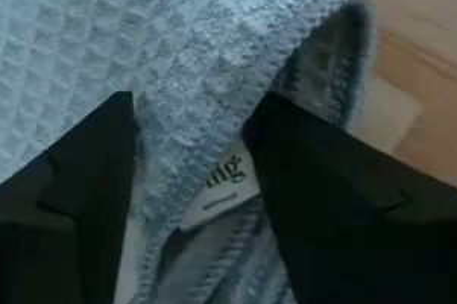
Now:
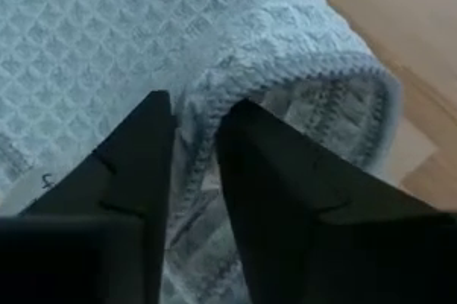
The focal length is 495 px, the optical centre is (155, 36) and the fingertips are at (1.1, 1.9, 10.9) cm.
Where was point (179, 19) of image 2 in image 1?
[105, 19]
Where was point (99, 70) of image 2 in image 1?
[36, 93]
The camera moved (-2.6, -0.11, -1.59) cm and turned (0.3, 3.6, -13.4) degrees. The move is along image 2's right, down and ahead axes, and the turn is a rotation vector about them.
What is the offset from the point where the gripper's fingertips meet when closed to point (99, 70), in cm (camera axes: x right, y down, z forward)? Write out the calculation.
Match in image 1: (36, 93)
Lens distortion: small
With the camera's turn undone = (36, 93) rotated by (-0.3, -3.6, 13.4) degrees = (-8, 63)
Shift in x = -8 - 99 = -107 px
Pixels from centre = -8 - 155 = -163 px
Depth = (focal length * move right - pixels from centre * move ahead) / shift = (495 * (-2.6) - (-163) * (-1.59)) / (-107) = (-1287 - 259.17) / (-107) = -1546.17 / (-107) = 14.5 cm
Right of the camera = (x - centre x) * depth / focal length = (99 - 155) * 14.5 / 495 = -1.6 cm
Down from the camera = (y - centre y) * depth / focal length = (70 - 36) * 14.5 / 495 = 1.0 cm
From the fingertips = (right, down, depth) - fingertips = (-1.6, 1.0, 14.5) - (1.1, 1.9, 10.9) = (-2.7, -0.9, 3.6) cm
Would the fingertips close on that exact spot? no
